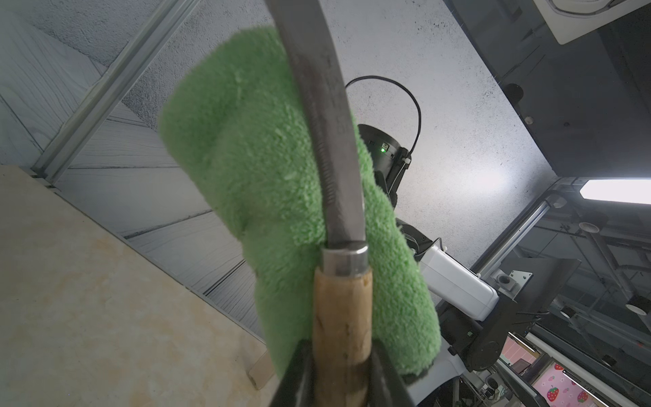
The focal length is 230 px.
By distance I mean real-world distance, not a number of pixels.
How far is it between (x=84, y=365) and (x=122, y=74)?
0.501 meters

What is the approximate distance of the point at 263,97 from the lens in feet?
0.239

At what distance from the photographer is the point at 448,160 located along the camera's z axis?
2.088 feet

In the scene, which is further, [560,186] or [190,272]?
[560,186]

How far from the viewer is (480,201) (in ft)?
2.195

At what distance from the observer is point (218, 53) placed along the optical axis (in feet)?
0.254

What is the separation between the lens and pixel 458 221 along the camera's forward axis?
2.202 feet

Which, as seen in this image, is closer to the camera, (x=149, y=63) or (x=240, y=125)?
(x=240, y=125)

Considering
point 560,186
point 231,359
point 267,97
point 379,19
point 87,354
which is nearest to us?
point 267,97

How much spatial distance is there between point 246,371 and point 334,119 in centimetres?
57.2

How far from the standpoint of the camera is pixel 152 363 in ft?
1.192

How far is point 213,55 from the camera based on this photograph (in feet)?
0.257

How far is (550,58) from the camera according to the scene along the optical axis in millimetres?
1568

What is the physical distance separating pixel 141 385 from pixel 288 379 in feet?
1.365

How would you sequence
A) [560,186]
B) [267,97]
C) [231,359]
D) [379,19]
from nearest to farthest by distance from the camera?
[267,97]
[231,359]
[379,19]
[560,186]

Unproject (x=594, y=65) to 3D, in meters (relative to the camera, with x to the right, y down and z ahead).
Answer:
(1.624, -0.874, 1.412)

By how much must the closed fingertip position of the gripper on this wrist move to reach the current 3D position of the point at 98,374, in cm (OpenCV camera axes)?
(-31.6, 14.9, 20.9)

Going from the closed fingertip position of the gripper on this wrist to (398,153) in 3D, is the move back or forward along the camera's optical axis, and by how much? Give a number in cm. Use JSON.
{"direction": "forward", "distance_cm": 16.5}

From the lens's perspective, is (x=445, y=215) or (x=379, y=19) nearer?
(x=379, y=19)

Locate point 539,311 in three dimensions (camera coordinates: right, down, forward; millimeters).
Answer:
(481, 210, 528)

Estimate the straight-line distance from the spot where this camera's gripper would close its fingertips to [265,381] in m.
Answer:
0.489

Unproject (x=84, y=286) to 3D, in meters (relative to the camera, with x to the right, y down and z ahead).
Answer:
(-0.410, 0.110, 0.375)

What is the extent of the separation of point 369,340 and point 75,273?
54.0 centimetres

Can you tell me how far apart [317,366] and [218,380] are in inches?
18.60

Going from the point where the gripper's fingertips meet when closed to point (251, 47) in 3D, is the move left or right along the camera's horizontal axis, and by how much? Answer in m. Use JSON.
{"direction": "left", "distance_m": 0.027}

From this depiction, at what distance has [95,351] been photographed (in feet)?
1.051
